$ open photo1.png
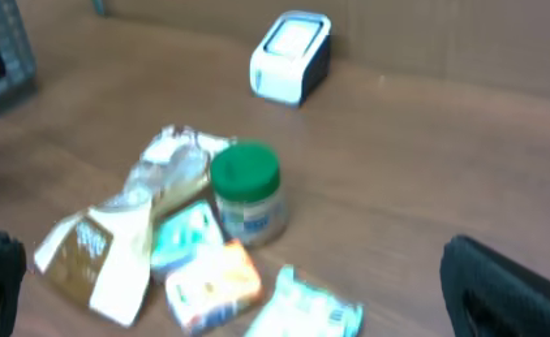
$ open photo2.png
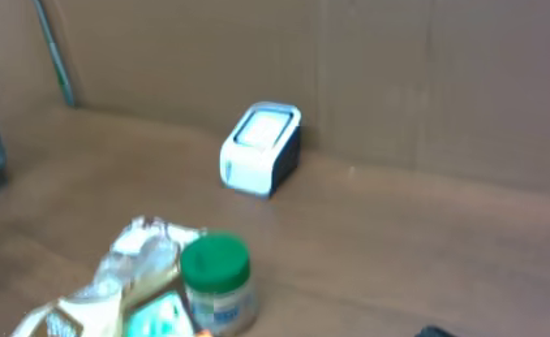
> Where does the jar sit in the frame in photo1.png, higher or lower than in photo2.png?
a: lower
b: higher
b
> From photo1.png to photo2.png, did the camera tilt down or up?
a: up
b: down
a
